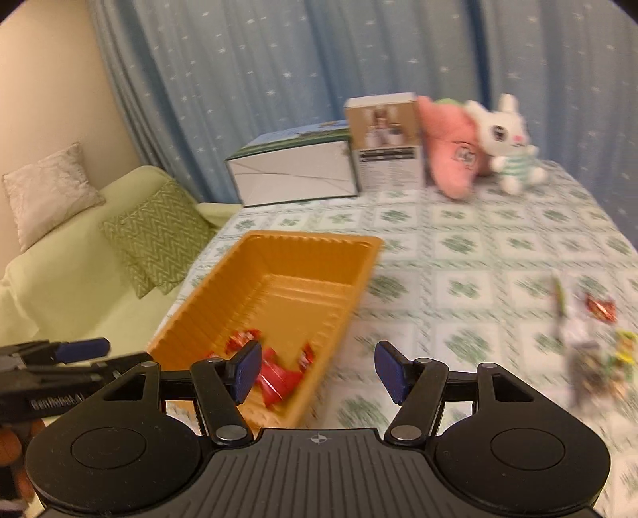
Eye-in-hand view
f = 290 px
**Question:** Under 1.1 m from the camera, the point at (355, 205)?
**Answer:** Yep.

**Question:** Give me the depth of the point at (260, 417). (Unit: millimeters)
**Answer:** 274 mm.

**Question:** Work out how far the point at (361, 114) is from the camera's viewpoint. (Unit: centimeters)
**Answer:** 49.0 cm.

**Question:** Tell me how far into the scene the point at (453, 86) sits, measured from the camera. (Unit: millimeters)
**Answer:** 546 mm.

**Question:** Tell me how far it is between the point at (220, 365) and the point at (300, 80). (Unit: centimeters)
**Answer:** 91.9 cm.

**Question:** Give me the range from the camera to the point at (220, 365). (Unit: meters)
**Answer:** 0.095 m.

